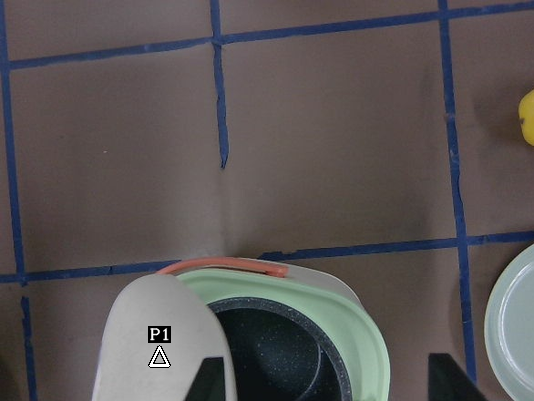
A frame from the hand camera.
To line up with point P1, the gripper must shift left.
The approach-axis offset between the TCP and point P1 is 8 centimeters.
